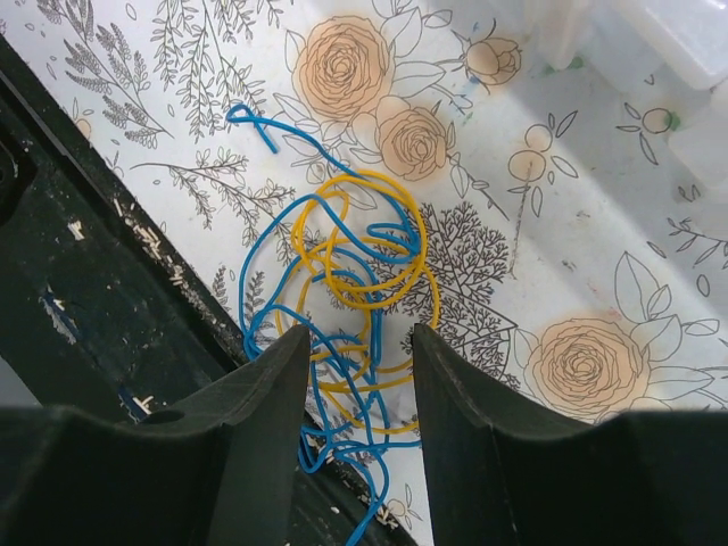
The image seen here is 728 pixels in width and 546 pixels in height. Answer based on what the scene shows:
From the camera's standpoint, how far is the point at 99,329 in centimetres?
24.3

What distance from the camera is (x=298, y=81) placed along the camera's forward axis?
18.1 cm

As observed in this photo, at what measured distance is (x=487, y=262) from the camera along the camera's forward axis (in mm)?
170

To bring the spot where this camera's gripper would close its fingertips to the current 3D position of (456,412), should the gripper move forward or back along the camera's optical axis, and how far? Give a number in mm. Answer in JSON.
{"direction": "back", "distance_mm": 70}

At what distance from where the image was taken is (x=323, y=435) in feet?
0.68

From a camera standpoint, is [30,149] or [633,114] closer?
[633,114]

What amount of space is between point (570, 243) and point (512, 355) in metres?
0.05

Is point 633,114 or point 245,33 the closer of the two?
point 633,114

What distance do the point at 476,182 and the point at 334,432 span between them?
0.409 feet

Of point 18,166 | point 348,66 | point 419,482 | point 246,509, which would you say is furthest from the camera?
point 18,166

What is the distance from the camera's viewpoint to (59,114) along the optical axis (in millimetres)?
227

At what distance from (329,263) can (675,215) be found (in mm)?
126

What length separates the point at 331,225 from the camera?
18.7 centimetres

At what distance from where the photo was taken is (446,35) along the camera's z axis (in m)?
0.16

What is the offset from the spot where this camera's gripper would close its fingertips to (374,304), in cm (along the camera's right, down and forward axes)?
(0.6, -0.8, 3.4)

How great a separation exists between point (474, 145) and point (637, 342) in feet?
0.30

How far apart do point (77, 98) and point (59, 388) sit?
0.531 feet

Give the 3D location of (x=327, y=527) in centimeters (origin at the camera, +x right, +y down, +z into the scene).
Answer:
(-1.8, 12.3, 22.0)

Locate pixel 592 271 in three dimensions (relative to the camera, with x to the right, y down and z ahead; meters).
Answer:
(0.081, -0.002, 0.159)

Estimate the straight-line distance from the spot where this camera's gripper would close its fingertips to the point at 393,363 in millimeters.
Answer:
45

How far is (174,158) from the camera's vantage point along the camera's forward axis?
205 millimetres

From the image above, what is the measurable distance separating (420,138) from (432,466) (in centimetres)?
11.7

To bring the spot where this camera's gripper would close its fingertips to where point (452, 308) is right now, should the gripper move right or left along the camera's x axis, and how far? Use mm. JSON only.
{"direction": "right", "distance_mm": 36}

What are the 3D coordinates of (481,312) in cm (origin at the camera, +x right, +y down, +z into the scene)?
(4.6, 1.3, 17.4)

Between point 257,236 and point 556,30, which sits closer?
point 556,30

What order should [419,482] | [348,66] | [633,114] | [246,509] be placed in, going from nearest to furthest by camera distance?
[246,509] < [633,114] < [348,66] < [419,482]

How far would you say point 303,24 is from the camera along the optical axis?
176 mm
